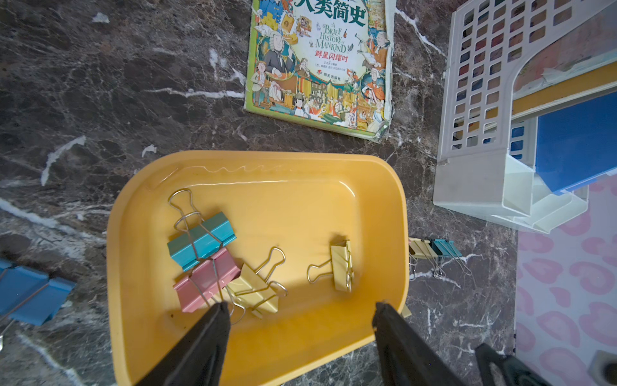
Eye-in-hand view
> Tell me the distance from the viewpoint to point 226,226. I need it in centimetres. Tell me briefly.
Along the camera's viewing axis, point 226,226 is 19.0 centimetres out.
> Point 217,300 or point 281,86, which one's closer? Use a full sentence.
In the depth comparison of point 281,86 and point 217,300, the closer one is point 217,300.
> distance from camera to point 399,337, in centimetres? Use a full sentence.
As far as I can tell, point 399,337 is 7.7 centimetres from the camera.
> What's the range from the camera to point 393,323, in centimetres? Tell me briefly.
Point 393,323 lies at roughly 8.4 centimetres from the camera.
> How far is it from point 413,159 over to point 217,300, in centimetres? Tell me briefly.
Straight-line distance, point 413,159 to point 217,300: 31.1 centimetres.
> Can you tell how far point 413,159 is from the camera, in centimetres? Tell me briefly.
The camera sees point 413,159 at a depth of 32.7 centimetres.
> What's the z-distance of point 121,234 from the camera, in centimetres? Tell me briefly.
Point 121,234 is at a depth of 12.6 centimetres.
